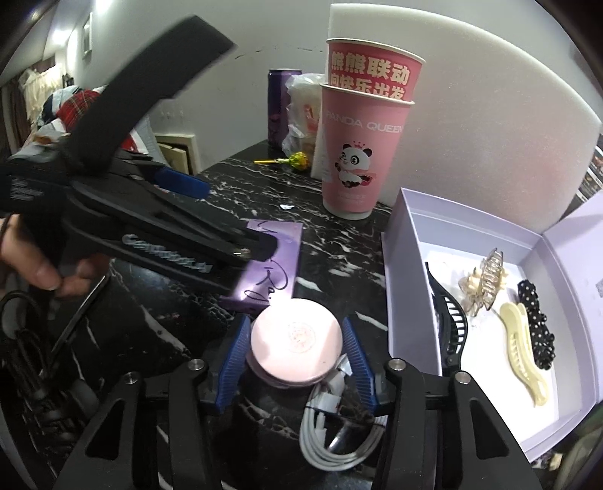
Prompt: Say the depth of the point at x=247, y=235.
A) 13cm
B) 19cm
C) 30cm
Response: A

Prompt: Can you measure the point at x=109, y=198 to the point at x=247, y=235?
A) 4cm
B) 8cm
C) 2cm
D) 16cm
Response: B

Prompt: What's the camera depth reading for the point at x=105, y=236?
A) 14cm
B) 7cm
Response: B

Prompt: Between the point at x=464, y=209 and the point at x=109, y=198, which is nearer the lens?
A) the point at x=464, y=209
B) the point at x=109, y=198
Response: B

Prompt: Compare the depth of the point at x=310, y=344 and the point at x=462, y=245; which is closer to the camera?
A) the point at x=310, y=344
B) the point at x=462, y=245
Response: A

